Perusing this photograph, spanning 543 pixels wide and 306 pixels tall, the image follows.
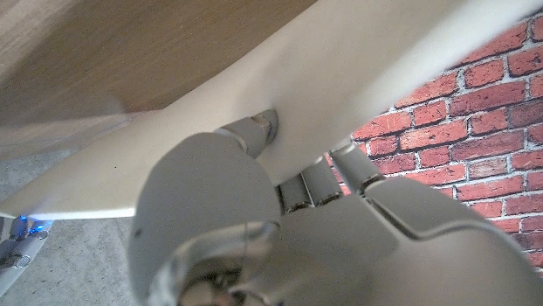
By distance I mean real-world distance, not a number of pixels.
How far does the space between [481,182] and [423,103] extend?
12.14 inches

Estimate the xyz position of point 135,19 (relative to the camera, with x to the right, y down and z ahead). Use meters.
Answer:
(-0.140, -0.126, 0.204)

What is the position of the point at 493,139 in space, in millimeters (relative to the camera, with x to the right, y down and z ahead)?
(685, -37, 607)

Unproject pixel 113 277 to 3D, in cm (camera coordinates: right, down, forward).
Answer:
(-65.9, 47.9, 79.1)

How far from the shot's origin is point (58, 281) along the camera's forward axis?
0.641m

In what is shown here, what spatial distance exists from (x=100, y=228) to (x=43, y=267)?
18.3 cm

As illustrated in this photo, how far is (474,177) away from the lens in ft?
2.103

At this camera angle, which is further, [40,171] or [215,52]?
[40,171]

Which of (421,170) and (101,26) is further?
(421,170)

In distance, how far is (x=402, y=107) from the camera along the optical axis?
25.34 inches

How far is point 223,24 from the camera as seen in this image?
0.866 feet

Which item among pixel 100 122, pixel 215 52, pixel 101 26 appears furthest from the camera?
pixel 100 122

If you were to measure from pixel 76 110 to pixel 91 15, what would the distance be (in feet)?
1.035

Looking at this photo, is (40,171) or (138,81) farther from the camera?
(40,171)

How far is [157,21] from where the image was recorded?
0.217 metres

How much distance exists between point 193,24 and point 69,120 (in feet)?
1.329

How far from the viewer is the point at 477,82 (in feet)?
1.929

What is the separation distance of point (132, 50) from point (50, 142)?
1.849 ft

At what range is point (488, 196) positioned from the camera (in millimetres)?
646

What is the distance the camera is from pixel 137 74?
0.325 meters

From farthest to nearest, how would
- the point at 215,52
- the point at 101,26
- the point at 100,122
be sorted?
the point at 100,122
the point at 215,52
the point at 101,26

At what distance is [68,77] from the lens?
266mm

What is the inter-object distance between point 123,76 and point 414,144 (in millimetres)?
800
